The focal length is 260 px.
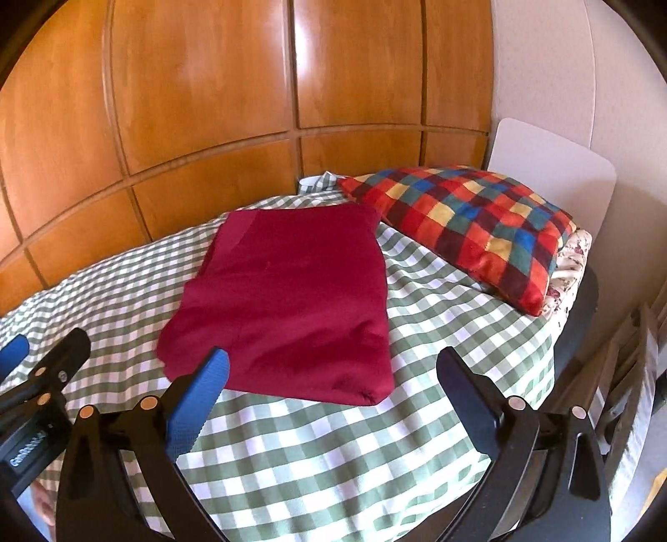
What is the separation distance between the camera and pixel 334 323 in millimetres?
208

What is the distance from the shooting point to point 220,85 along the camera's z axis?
0.369 m

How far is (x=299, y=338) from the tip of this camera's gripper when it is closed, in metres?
0.074

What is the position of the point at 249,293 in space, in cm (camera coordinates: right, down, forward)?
(-7.4, 1.4, 22.0)

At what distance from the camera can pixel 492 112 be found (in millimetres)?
691

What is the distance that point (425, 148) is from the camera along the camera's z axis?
0.668 metres

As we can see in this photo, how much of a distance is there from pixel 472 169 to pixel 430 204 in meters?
0.283

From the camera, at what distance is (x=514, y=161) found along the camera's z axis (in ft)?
2.205

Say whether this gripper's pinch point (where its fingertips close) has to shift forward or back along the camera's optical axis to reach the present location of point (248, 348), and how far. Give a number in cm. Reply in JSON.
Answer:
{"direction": "forward", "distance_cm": 5.6}

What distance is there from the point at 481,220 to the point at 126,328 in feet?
1.708

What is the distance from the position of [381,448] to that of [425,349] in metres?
0.103

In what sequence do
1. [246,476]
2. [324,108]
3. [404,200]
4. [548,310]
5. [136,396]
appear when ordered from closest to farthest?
[246,476] → [136,396] → [548,310] → [404,200] → [324,108]

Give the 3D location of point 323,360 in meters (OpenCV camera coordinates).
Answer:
(-0.006, 0.061, 0.182)

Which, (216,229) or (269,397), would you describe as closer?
(269,397)

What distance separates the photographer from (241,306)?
209 mm

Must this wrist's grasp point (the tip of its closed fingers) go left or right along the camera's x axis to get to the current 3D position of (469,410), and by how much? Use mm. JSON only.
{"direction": "right", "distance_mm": 47}

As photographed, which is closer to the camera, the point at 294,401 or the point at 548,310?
the point at 294,401

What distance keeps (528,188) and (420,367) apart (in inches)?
20.90

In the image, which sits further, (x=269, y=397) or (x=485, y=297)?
(x=485, y=297)

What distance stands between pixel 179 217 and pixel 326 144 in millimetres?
377

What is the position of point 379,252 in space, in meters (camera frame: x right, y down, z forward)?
(0.052, -0.026, 0.275)

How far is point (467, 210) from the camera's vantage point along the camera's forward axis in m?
0.348

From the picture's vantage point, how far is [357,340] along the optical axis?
19.7 cm

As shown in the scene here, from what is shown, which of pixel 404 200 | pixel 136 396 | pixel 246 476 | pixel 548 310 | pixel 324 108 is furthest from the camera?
pixel 324 108

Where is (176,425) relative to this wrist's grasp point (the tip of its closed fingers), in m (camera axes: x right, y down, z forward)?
(-0.049, 0.010, -0.070)

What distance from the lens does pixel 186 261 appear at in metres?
0.362

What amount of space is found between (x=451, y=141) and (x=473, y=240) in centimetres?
60.0
